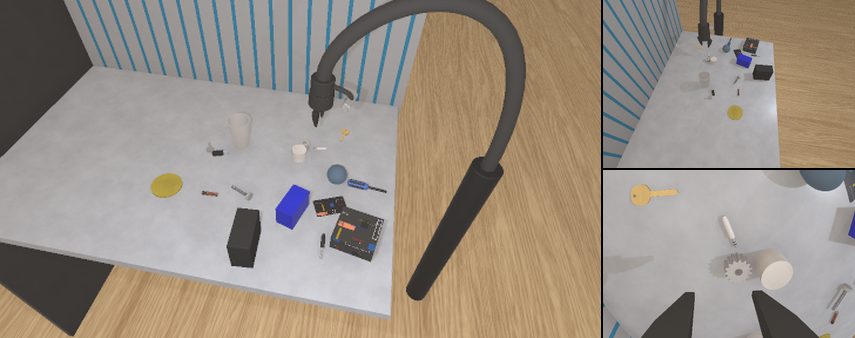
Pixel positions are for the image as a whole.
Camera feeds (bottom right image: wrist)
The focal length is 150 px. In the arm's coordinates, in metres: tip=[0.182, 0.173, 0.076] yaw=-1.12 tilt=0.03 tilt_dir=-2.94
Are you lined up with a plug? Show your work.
Plug: at (729, 229)
Spot straight below the gripper: (717, 241)
Gap right in the picture ≈ 0.014 m
Gap up in the picture ≈ 0.017 m
Picture right, in the arm's axes = (cos(yaw), sin(yaw)) = (cos(-1.12), sin(-1.12)) = (0.436, -0.900)
Picture up, in the arm's axes = (-sin(yaw), cos(yaw)) = (0.900, 0.436)
Move = gap right · picture right + gap up · picture up = 0.014 · (0.436, -0.900) + 0.017 · (0.900, 0.436) = (0.021, -0.005) m
Target = tip + move = (0.182, 0.173) + (0.021, -0.005) = (0.203, 0.168) m
Length of the move = √(0.021² + (-0.005)²) = 0.022 m
Lined up (within 0.02 m)? 0.022 ≥ 0.02, so no
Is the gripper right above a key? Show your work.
Key: at (646, 194)
Spot straight below the gripper: (717, 241)
Gap right in the picture ≈ -0.082 m
Gap up in the picture ≈ 0.062 m
Picture right, in the arm's axes = (cos(yaw), sin(yaw)) = (cos(-1.12), sin(-1.12)) = (0.436, -0.900)
Picture up, in the arm's axes = (-sin(yaw), cos(yaw)) = (0.900, 0.436)
Move = gap right · picture right + gap up · picture up = -0.082 · (0.436, -0.900) + 0.062 · (0.900, 0.436) = (0.020, 0.101) m
Target = tip + move = (0.182, 0.173) + (0.020, 0.101) = (0.202, 0.274) m
Length of the move = √(0.020² + 0.101²) = 0.103 m
Lined up (within 0.02 m)? 0.103 ≥ 0.02, so no
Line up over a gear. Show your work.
Gear: at (735, 265)
Spot straight below the gripper: (717, 241)
Gap right in the picture ≈ 0.022 m
Gap up in the picture ≈ -0.023 m
Picture right, in the arm's axes = (cos(yaw), sin(yaw)) = (cos(-1.12), sin(-1.12)) = (0.436, -0.900)
Picture up, in the arm's axes = (-sin(yaw), cos(yaw)) = (0.900, 0.436)
Move = gap right · picture right + gap up · picture up = 0.022 · (0.436, -0.900) + (-0.023) · (0.900, 0.436) = (-0.011, -0.030) m
Target = tip + move = (0.182, 0.173) + (-0.011, -0.030) = (0.171, 0.143) m
Length of the move = √((-0.011)² + (-0.030)²) = 0.032 m
Already lined up (within 0.02 m)? 0.032 ≥ 0.02, so no
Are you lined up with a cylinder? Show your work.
Cylinder: at (773, 269)
Spot straight below the gripper: (717, 241)
Gap right in the picture ≈ 0.065 m
Gap up in the picture ≈ -0.020 m
Picture right, in the arm's axes = (cos(yaw), sin(yaw)) = (cos(-1.12), sin(-1.12)) = (0.436, -0.900)
Picture up, in the arm's axes = (-sin(yaw), cos(yaw)) = (0.900, 0.436)
Move = gap right · picture right + gap up · picture up = 0.065 · (0.436, -0.900) + (-0.020) · (0.900, 0.436) = (0.010, -0.067) m
Target = tip + move = (0.182, 0.173) + (0.010, -0.067) = (0.192, 0.106) m
Length of the move = √(0.010² + (-0.067)²) = 0.068 m
Lined up (within 0.02 m)? 0.068 ≥ 0.02, so no
